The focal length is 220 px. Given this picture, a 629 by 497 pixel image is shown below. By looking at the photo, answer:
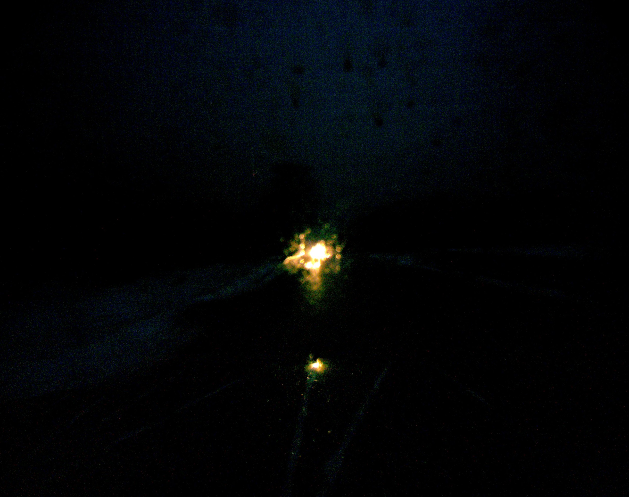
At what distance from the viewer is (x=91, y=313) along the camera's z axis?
25.7 ft

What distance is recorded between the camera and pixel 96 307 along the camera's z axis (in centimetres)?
878

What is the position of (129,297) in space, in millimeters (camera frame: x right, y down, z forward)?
(-9029, 2239, 10708)

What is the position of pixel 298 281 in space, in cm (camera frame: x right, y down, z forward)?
(-85, 151, 1112)

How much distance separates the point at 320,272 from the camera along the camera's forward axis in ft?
46.6

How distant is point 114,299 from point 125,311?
357cm

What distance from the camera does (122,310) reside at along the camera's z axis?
311 inches

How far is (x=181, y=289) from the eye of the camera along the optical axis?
38.9 feet

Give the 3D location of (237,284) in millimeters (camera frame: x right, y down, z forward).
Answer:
(-4246, 1817, 12024)

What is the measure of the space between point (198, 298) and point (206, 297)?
31 centimetres

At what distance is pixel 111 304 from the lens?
9.01 m

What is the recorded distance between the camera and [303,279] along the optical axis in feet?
38.2

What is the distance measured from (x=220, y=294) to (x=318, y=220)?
29.7 metres

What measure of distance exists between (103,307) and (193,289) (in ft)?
10.8

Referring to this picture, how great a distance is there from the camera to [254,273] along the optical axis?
1667 cm

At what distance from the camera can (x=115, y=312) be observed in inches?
300
